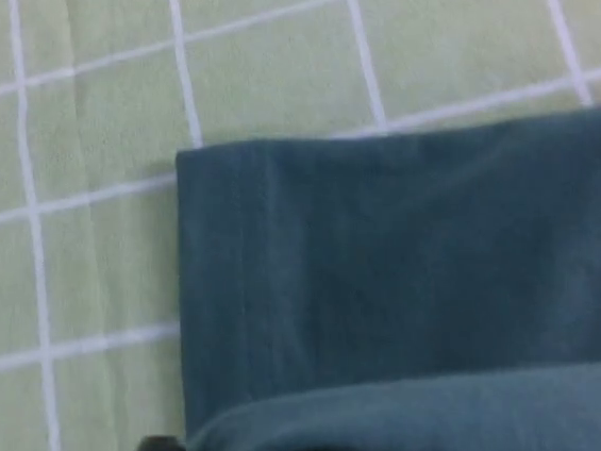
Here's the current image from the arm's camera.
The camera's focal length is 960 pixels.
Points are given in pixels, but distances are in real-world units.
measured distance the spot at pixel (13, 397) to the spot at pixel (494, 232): 132 mm.
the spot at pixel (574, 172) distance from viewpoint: 248 mm.
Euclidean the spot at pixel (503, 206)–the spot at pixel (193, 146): 84 mm.
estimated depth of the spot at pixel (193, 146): 268 mm.
